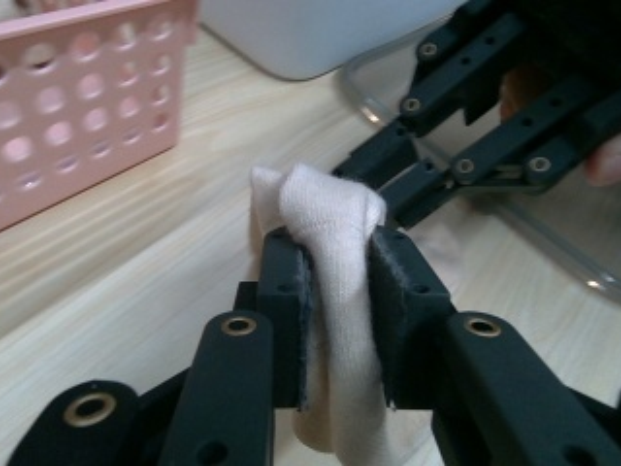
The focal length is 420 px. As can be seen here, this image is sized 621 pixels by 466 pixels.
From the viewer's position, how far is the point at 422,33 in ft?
1.122

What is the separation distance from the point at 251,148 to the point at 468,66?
11.6 cm

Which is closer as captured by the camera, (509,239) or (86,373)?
(86,373)

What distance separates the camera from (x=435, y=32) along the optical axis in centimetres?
16.4

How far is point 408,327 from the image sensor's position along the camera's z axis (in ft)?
0.243

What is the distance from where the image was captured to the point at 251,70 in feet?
0.882

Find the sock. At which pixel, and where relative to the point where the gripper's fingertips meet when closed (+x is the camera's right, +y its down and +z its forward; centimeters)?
[325, 199], offset (-0.3, -1.5, -2.2)

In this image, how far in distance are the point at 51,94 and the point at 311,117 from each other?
149 mm

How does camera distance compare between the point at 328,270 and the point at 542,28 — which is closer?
the point at 328,270

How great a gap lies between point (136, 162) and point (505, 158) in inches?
6.21

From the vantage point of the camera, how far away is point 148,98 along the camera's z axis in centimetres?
17.4

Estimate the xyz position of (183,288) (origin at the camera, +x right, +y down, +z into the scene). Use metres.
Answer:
(-0.052, 0.023, 0.171)

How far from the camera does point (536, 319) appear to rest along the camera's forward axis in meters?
0.207

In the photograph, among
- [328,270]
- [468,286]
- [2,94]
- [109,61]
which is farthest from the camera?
[468,286]

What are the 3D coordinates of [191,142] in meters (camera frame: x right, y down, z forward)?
(-0.063, -0.047, 0.220)

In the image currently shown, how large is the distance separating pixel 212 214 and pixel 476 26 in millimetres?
134

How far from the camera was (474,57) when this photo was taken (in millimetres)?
155

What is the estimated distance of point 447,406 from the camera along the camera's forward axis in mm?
73
